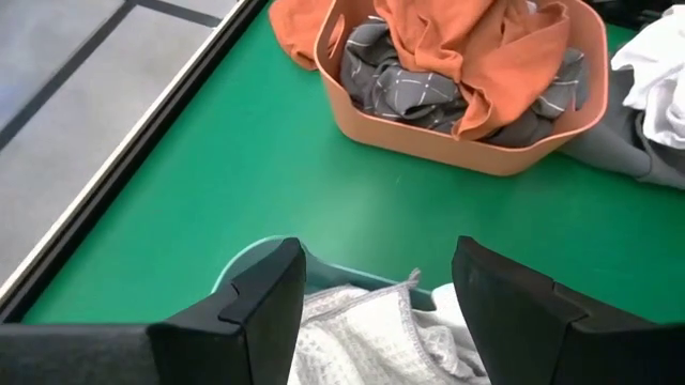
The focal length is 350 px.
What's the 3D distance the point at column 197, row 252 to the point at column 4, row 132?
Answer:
approximately 1.755 meters
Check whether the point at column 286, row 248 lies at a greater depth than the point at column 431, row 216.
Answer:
no
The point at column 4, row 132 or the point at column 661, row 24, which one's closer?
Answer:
the point at column 661, row 24
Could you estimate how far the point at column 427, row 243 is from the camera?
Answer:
approximately 0.382 meters
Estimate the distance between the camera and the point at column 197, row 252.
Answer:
approximately 0.382 meters
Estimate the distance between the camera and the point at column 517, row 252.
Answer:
approximately 0.375 meters
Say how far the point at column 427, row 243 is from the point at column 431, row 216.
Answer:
approximately 0.033 meters
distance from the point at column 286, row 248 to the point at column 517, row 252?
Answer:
approximately 0.349 meters
